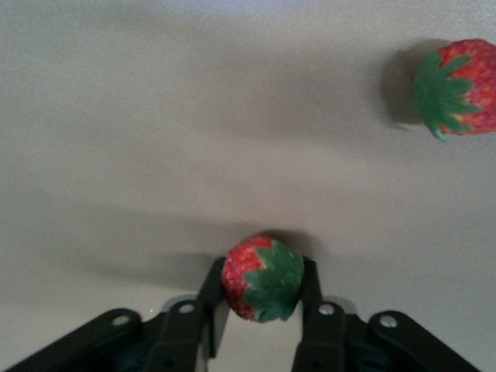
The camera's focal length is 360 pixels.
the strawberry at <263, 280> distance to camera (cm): 13
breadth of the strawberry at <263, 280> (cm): 3
